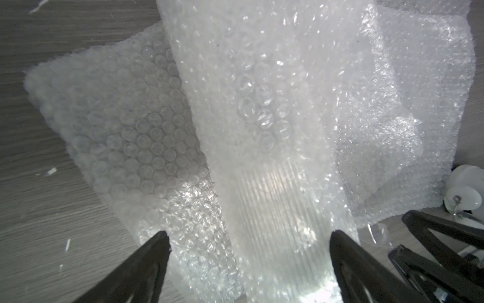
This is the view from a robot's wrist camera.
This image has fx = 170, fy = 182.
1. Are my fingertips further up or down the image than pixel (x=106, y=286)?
The fingertips are further up in the image.
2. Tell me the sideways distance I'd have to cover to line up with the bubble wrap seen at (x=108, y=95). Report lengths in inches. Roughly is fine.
Roughly 4 inches left for the bubble wrap seen at (x=108, y=95).
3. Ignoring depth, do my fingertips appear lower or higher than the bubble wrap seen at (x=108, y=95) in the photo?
In the photo, the fingertips appear lower than the bubble wrap seen at (x=108, y=95).
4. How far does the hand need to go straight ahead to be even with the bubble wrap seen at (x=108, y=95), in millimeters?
Something like 66 millimeters.
